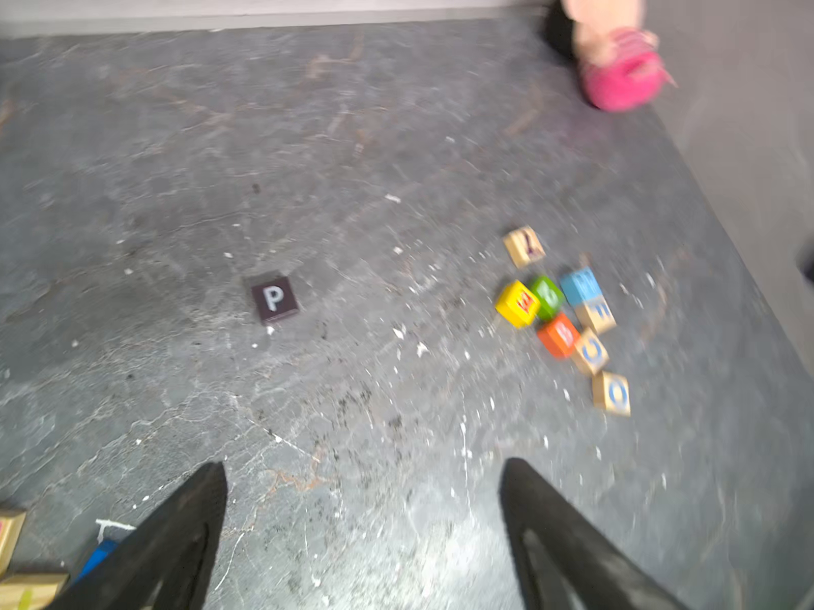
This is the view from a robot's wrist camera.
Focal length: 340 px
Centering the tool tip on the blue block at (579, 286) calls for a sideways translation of 225 millimeters right.
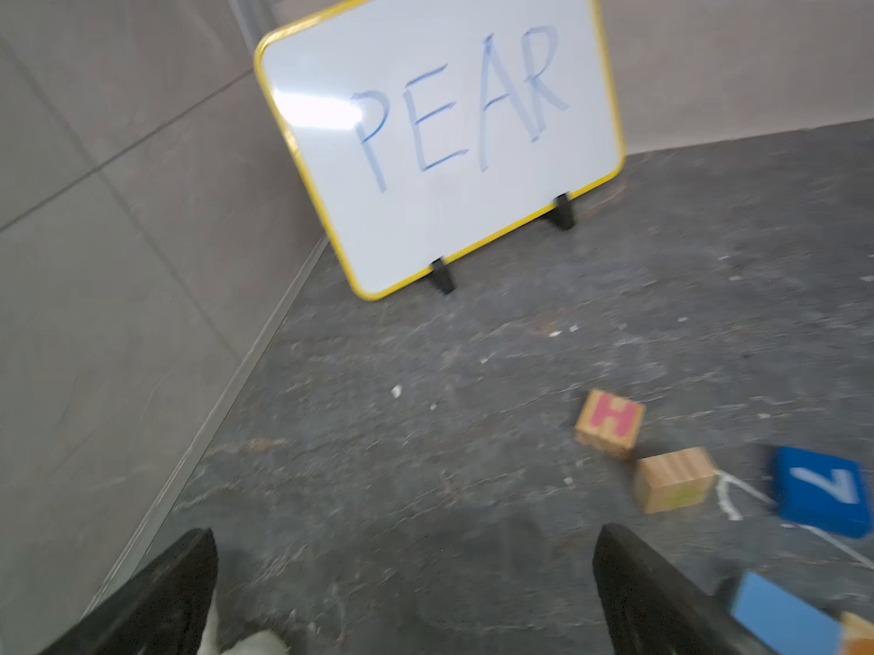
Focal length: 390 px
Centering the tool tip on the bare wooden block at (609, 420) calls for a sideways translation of 121 millimeters right.
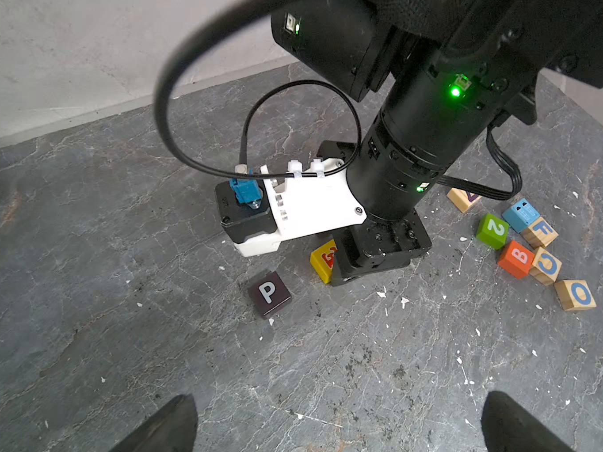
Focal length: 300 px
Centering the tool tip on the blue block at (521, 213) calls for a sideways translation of 222 millimeters right.
